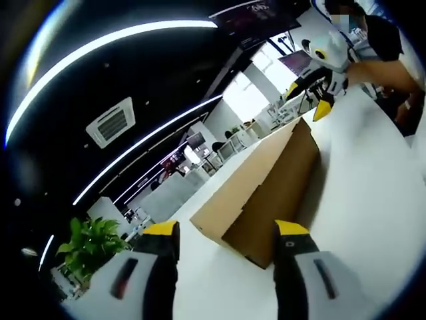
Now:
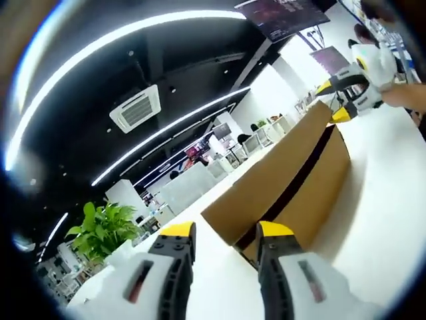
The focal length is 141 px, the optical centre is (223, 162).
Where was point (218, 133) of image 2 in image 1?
[193, 143]
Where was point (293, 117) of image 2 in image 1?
[266, 121]
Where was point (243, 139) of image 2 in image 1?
[218, 147]
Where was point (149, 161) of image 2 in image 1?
[126, 177]
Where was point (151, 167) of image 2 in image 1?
[129, 183]
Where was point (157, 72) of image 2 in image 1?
[131, 84]
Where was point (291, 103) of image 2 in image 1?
[264, 108]
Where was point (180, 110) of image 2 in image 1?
[154, 122]
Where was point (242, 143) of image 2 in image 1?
[217, 151]
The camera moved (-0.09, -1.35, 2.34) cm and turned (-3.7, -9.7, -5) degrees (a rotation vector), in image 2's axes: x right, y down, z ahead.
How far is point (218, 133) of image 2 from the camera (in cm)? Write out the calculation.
In image 1: (193, 143)
Lens distortion: small
Corrected for the turn = (193, 143) rotated by (3.7, 9.7, 5) degrees = (219, 133)
Parallax in x = 219 - 218 = 1 px, too small to triangulate
Depth by eye: about 376.4 cm
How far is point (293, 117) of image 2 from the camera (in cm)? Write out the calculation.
In image 1: (266, 121)
Lens distortion: too large to triangulate
Depth by eye: about 444.7 cm
